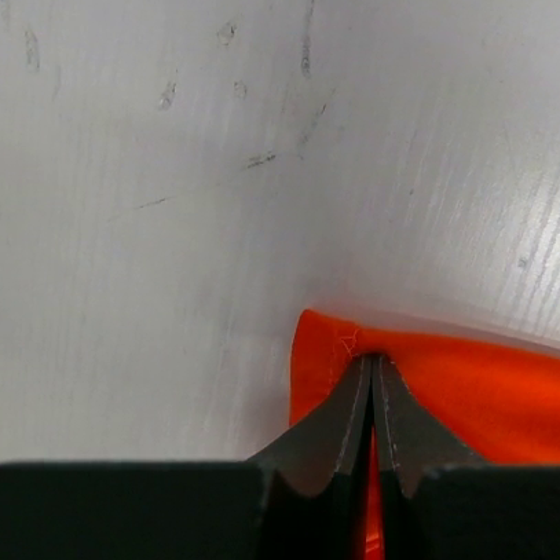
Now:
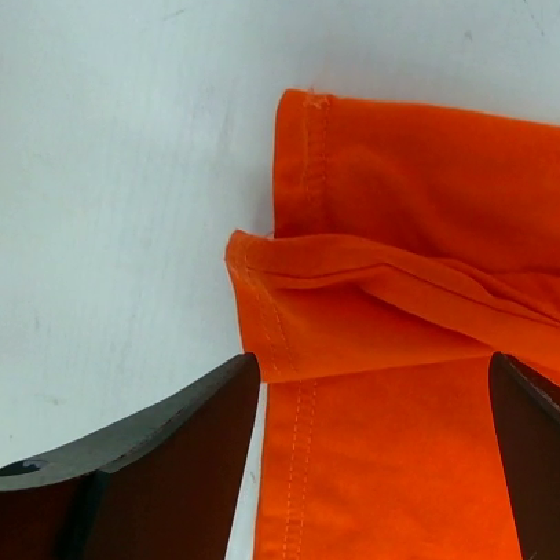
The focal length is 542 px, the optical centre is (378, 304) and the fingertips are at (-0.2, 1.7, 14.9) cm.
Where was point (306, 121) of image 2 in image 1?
[330, 356]
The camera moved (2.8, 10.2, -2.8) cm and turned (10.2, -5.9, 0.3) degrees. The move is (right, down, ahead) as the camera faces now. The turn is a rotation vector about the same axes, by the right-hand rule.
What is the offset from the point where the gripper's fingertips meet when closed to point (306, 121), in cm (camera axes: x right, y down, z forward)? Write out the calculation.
Same point in image 1: (330, 356)
Lens distortion: small
Corrected for the turn = (330, 356) rotated by (-10.2, 5.9, -0.3) degrees = (386, 456)
Disparity in y = 456 - 121 = 335 px
Pixels from centre = 456 - 304 = 152 px
Depth = (focal length * move down - pixels from centre * move ahead) / disparity = (542 * 10.2 - 152 * (-2.8)) / 335 = (5528.4 - (-425.6)) / 335 = 5954 / 335 = 17.8 cm
Right of the camera = (x - centre x) * depth / focal length = (306 - 378) * 17.8 / 542 = -2.4 cm
Down from the camera = (y - centre y) * depth / focal length = (121 - 304) * 17.8 / 542 = -6.0 cm
Offset = (right, down, depth) - fingertips = (-2.4, -6.0, 17.8) - (-0.2, 1.7, 14.9) = (-2.2, -7.7, 2.9) cm
Is that point where the fingertips would close? no
